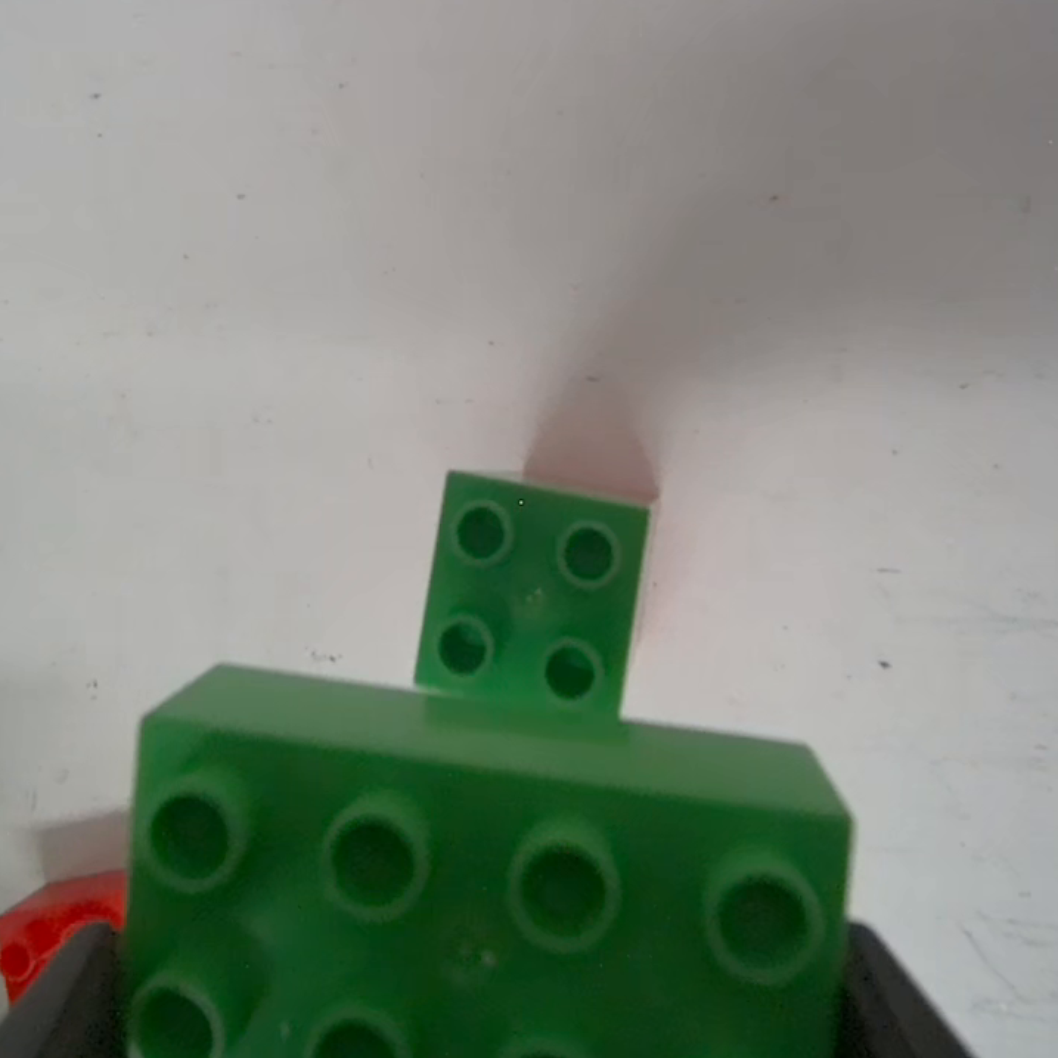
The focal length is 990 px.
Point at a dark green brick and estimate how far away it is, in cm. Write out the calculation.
Location: (536, 555)
Endpoints: (430, 579), (634, 611)
Size in the image = √((634 - 430)² + (611 - 579)²) = 206 px
Real size ≈ 3.2 cm
Depth = focal length · real size / size in the image = 990 · 3.2 / 206 = 15.4 cm
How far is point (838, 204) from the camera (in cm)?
22.0
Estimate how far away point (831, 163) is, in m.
0.221
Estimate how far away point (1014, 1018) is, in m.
0.205
